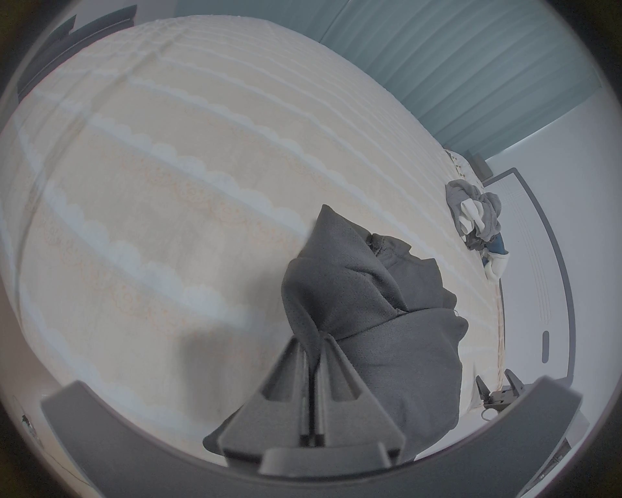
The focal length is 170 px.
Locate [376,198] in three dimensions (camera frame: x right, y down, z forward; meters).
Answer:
(0.081, -0.062, 0.194)

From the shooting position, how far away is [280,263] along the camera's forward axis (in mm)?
114

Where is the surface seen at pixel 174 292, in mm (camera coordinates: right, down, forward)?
(-77, 24, 77)

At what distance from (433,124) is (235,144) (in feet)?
5.64

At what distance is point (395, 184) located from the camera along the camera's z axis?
0.23 metres

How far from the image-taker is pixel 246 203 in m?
0.11

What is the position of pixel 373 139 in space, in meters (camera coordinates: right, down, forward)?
(0.113, -0.198, 0.258)

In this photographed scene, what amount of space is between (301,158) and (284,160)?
0.067ft

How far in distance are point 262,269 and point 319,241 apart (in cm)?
4.8

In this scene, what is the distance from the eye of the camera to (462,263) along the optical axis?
31.8 cm

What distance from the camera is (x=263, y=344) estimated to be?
0.09 m

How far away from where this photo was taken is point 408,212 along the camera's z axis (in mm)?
230

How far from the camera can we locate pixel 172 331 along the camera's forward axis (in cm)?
7.0

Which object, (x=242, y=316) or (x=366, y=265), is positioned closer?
(x=242, y=316)

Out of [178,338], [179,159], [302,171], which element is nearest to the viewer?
[178,338]

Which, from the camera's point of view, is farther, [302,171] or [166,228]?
[302,171]

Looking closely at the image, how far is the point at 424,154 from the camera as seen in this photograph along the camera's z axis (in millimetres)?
446

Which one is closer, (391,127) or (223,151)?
(223,151)

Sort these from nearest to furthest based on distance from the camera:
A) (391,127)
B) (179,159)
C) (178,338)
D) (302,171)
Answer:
(178,338)
(179,159)
(302,171)
(391,127)

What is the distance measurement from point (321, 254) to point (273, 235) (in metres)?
0.04

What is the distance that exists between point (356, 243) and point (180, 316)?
134mm

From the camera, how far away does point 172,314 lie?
73mm

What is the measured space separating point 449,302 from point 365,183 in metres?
0.22
